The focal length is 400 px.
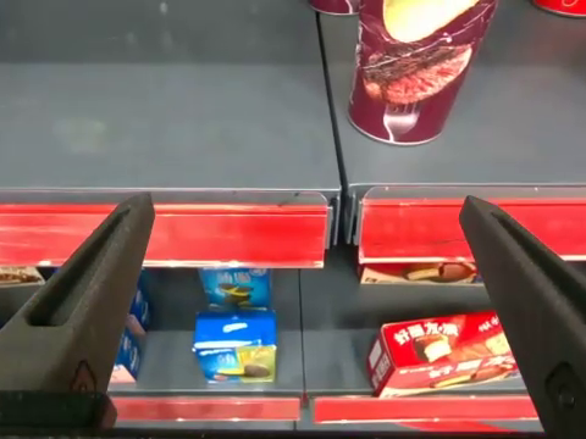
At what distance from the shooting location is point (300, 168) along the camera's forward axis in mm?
240

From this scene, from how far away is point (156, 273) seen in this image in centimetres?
66.6

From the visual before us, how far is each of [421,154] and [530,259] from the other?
6.34 inches

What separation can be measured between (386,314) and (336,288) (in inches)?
3.43

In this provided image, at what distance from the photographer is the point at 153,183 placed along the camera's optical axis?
0.230 m

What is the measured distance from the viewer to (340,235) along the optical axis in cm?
24.3

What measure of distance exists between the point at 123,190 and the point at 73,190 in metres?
0.030

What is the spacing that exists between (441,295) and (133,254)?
2.037ft

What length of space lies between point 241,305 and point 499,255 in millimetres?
523

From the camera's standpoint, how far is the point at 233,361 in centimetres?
49.9

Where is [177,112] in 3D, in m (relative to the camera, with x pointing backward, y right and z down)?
(-0.273, -0.080, -0.074)

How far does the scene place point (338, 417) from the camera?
573 millimetres

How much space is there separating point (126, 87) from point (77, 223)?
0.121 meters

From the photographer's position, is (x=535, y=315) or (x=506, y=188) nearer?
(x=535, y=315)

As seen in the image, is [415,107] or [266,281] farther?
[266,281]

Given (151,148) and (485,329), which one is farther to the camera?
(485,329)

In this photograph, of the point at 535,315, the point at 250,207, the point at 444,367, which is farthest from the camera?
the point at 444,367

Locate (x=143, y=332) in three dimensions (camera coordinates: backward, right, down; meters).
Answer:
(-0.593, -0.226, 0.171)

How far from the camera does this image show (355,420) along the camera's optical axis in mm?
577

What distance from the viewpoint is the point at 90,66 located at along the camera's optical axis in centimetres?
31.0

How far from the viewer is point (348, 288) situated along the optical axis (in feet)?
2.139

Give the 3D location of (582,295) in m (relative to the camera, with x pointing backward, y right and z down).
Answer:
(-0.086, 0.061, 0.016)

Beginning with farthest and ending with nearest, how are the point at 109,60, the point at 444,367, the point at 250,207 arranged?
the point at 444,367 > the point at 109,60 > the point at 250,207
